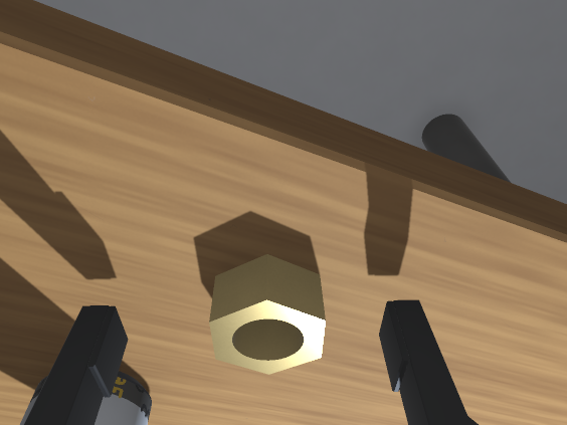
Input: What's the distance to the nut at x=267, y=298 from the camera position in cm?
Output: 13.2
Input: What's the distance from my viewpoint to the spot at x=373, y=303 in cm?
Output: 16.6
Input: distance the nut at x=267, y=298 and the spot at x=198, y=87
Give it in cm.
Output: 6.7
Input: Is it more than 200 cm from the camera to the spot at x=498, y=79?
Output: No.
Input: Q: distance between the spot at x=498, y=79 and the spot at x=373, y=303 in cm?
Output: 81.2
